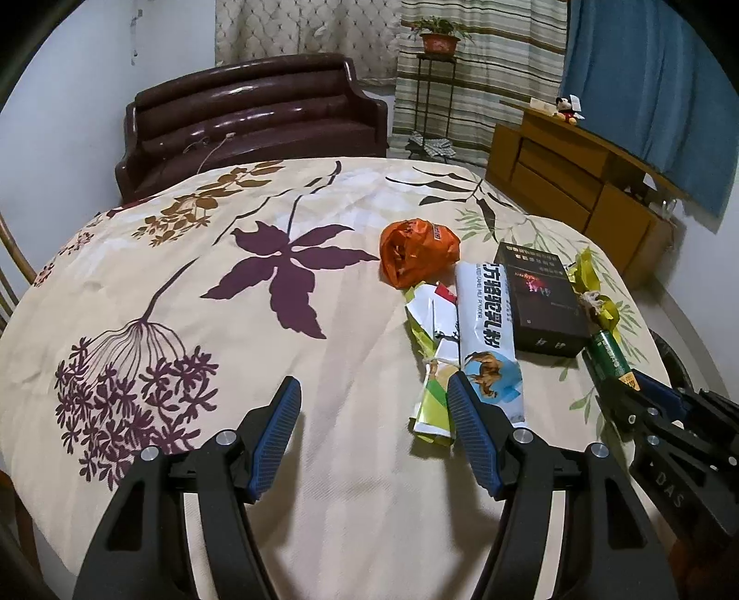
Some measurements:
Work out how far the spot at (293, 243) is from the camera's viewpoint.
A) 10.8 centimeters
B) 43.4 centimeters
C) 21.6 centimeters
C
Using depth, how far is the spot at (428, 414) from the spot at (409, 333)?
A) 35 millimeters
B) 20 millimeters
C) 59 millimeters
C
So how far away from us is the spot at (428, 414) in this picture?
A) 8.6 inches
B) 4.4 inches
B
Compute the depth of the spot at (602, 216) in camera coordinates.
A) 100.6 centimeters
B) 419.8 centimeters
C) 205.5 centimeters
A
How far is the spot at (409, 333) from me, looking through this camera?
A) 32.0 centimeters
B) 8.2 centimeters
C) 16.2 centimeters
C
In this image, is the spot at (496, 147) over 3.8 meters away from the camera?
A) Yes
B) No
B
